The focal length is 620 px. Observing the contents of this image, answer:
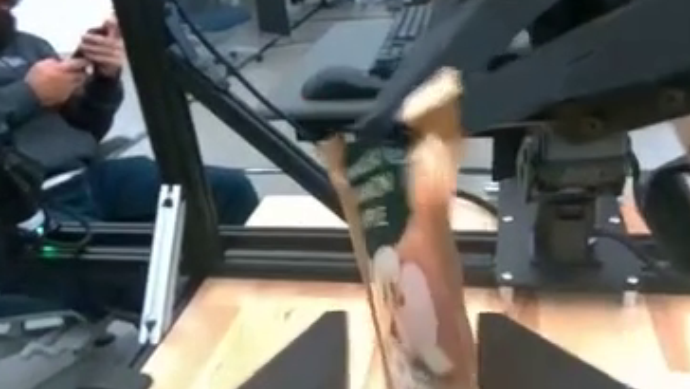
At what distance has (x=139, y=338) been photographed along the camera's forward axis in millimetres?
569

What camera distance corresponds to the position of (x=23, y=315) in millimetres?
1319

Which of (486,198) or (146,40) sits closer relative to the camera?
(146,40)

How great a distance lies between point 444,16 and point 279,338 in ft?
1.446

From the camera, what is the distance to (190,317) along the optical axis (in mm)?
592

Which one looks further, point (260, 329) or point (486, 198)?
point (486, 198)

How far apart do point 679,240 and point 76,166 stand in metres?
1.437

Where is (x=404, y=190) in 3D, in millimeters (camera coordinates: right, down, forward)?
(11, -1, 115)

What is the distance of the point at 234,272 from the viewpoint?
645mm

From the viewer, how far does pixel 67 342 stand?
1296 mm

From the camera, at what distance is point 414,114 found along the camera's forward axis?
119mm

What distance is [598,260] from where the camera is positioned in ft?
1.802

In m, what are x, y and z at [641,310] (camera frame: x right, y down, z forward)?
(0.260, 0.101, 0.522)

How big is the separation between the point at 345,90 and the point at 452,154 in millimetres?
812

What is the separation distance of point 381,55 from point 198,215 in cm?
51.6

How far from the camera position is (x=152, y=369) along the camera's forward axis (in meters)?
0.529

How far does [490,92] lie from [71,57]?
150.5 centimetres

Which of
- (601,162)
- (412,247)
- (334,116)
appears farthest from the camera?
(334,116)

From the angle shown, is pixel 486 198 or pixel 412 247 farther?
pixel 486 198

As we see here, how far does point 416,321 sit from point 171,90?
19.17 inches

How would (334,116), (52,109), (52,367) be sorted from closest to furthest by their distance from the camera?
(334,116), (52,367), (52,109)

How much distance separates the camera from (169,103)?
0.564 metres

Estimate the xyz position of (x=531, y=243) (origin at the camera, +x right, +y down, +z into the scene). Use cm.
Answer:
(18.0, 4.8, 58.5)
